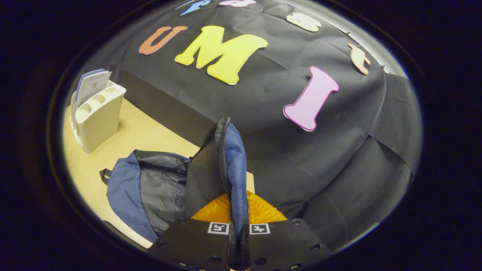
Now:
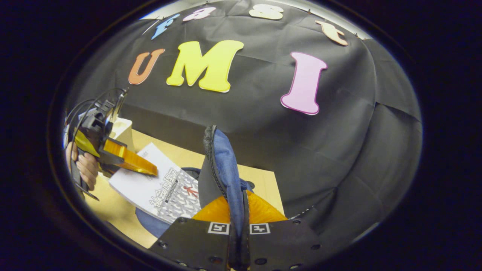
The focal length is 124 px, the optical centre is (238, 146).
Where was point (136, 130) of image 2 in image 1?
[127, 100]
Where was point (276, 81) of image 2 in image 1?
[285, 89]
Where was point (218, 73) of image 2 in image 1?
[231, 64]
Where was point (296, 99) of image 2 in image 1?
[298, 111]
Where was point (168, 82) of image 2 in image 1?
[176, 59]
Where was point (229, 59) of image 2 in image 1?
[247, 54]
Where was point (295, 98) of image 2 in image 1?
[297, 111]
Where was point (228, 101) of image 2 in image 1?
[231, 94]
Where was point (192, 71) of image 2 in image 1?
[205, 54]
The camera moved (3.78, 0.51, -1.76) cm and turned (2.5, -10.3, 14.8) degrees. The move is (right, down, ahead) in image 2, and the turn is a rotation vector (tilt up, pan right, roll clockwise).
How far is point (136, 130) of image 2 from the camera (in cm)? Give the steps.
Match in image 1: (127, 100)
Lens distortion: too large to triangulate
Estimated depth ≈ 64.0 cm
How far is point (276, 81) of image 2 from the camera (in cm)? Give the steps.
Match in image 1: (285, 89)
Lens distortion: too large to triangulate
Estimated depth ≈ 40.3 cm
